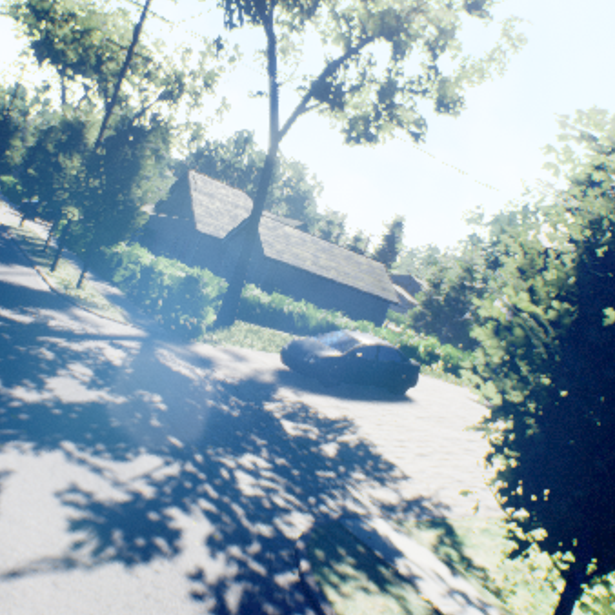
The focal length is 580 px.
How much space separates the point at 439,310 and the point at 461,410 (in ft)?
195

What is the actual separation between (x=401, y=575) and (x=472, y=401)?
15476 mm

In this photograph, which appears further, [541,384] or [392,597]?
[392,597]

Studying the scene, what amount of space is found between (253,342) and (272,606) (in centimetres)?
1656

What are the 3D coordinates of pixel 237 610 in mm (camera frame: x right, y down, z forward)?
(-772, 3119, 6364)

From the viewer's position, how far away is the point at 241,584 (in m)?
6.84

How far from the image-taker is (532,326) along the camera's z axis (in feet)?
18.2

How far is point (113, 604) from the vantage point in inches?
221

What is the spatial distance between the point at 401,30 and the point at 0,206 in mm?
32763

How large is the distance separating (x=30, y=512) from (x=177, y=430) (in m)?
4.30

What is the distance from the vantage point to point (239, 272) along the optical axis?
82.0ft

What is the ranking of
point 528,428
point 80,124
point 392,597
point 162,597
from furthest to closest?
point 80,124 > point 392,597 > point 528,428 > point 162,597

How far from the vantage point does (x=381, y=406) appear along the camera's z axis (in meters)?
18.1

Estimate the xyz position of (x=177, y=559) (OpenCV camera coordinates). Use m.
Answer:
(-1.51, 2.82, 6.78)

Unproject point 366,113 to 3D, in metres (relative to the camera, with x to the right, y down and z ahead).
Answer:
(2.47, -8.48, 24.95)

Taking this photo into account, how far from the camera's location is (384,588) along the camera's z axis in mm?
8004

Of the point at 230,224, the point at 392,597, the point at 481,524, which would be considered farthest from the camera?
the point at 230,224

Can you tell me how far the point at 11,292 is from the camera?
16131 millimetres

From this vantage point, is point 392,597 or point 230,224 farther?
point 230,224

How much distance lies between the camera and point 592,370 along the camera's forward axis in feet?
19.6

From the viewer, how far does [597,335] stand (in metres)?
5.66

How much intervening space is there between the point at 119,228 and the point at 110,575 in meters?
15.4

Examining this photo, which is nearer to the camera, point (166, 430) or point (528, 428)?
point (528, 428)
